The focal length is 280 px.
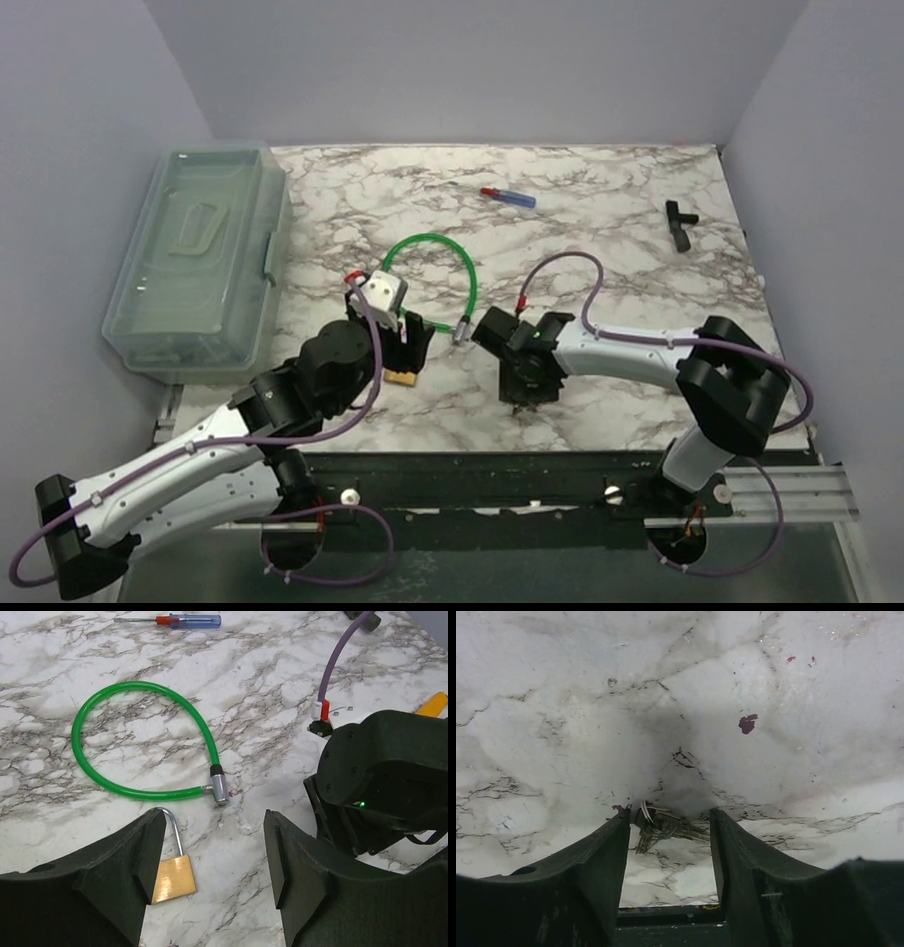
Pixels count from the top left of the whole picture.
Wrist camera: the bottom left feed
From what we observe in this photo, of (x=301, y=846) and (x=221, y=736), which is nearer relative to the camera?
(x=301, y=846)

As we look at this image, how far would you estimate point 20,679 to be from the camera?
42.2 cm

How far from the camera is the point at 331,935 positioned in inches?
2.55

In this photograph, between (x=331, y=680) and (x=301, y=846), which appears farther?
(x=331, y=680)

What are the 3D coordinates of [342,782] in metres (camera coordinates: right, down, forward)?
(0.079, 0.000, 0.188)

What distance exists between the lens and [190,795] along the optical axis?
0.369 metres

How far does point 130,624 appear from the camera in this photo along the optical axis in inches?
19.76

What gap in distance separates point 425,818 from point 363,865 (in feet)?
0.553

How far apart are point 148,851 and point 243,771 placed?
0.974 feet

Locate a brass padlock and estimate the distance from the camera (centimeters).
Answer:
(174, 878), 32.0 centimeters

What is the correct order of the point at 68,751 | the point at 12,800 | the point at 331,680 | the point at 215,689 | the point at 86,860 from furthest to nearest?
the point at 331,680
the point at 215,689
the point at 68,751
the point at 12,800
the point at 86,860

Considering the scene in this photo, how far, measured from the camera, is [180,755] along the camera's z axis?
0.404 meters

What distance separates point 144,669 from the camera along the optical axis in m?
0.462

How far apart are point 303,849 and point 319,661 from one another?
1.735ft

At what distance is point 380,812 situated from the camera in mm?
190

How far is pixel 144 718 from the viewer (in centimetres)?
42.2

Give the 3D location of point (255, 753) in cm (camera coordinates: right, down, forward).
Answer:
(4.5, -4.4, 42.1)
